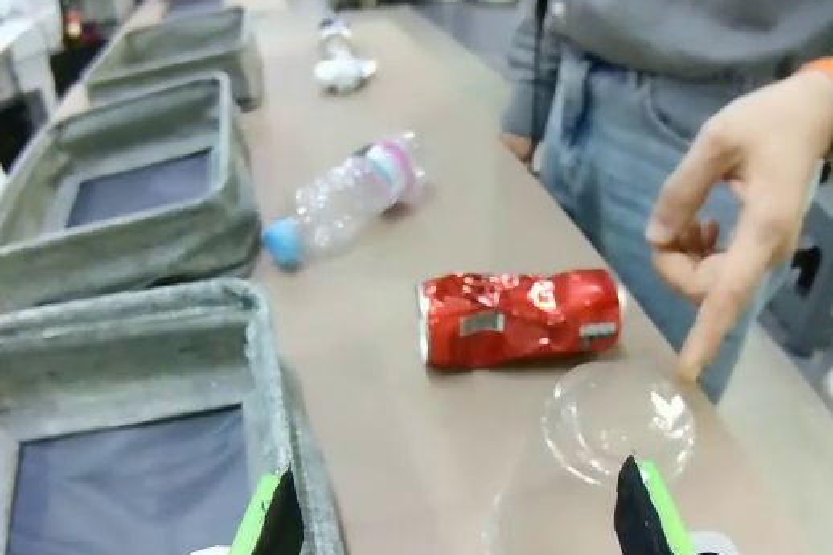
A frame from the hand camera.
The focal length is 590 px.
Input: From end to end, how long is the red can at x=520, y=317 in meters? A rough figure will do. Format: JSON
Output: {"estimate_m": 0.12}
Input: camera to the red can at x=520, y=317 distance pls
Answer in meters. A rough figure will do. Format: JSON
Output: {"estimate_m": 0.34}
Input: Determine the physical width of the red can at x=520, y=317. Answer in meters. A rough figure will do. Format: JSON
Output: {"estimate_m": 0.05}
